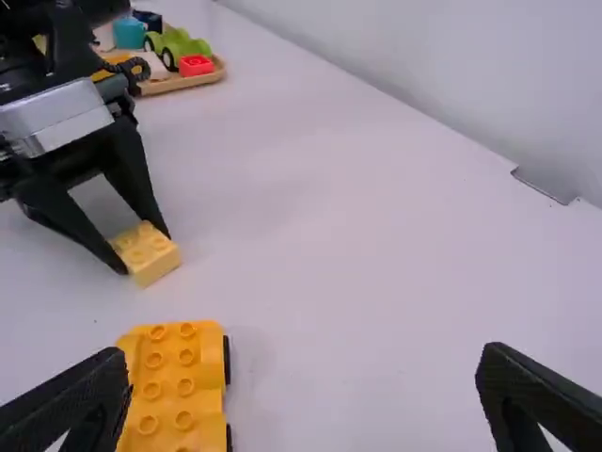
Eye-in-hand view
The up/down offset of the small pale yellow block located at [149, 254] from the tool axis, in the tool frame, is 49 millimetres down.
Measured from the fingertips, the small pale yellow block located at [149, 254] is 183 millimetres away.
